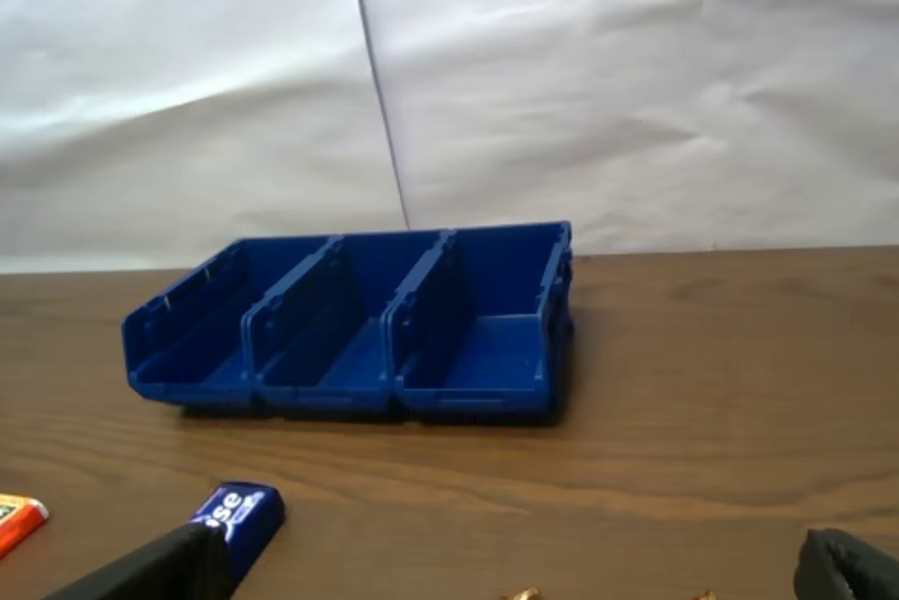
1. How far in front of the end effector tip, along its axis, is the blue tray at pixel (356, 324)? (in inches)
15.3 in.
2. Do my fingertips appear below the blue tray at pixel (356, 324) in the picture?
Yes.
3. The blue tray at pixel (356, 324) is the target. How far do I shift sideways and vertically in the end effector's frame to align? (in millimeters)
Left by 147 mm, down by 159 mm.
